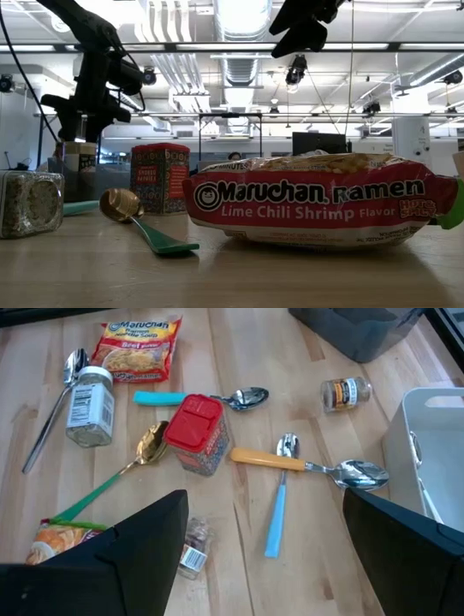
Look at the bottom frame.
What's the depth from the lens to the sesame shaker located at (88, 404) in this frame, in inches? 14.7 in
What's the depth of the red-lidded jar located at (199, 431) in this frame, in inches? 11.9 in
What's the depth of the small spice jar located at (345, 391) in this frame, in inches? 14.4 in
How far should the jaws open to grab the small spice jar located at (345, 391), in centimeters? 3.8 cm
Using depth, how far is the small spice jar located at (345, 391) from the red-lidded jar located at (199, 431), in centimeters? 19.4 cm
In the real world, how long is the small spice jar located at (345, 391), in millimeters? 62 mm
